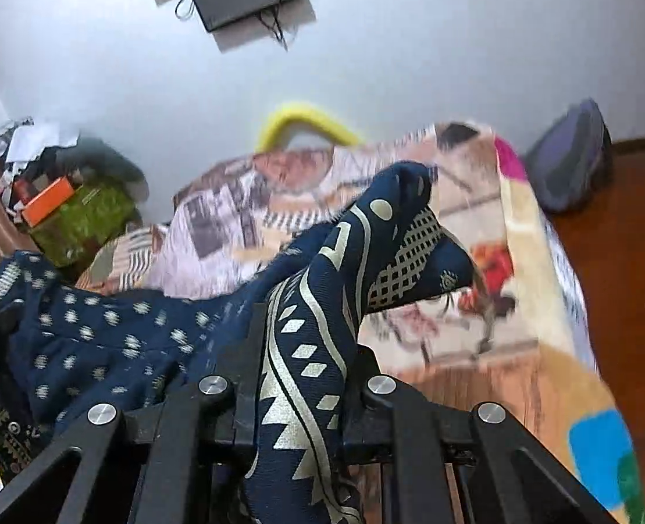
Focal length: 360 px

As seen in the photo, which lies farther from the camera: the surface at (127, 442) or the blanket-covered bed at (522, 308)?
the blanket-covered bed at (522, 308)

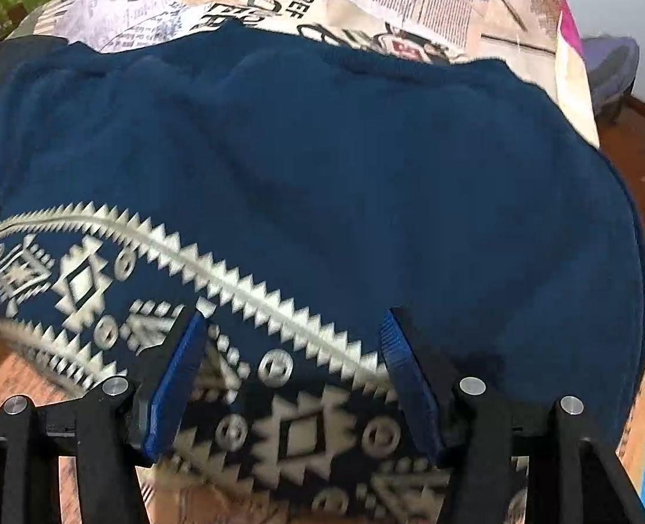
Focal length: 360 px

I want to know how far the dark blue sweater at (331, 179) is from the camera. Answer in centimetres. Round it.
14 cm

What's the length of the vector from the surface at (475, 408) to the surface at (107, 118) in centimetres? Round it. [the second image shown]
21 cm

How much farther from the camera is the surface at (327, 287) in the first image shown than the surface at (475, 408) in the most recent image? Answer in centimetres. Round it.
3 cm

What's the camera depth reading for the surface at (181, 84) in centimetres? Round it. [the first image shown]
133 cm

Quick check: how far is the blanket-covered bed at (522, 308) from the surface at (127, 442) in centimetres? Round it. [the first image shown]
51 cm

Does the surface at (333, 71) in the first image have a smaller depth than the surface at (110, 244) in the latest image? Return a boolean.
false

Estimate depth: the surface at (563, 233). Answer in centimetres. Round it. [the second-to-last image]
110 cm

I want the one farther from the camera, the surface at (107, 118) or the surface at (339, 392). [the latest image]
the surface at (107, 118)

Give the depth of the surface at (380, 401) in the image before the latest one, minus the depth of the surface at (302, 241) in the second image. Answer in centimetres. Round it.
-5 cm

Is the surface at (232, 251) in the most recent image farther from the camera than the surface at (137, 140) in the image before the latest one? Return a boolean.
false

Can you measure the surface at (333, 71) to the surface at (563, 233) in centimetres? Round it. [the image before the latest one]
107 cm

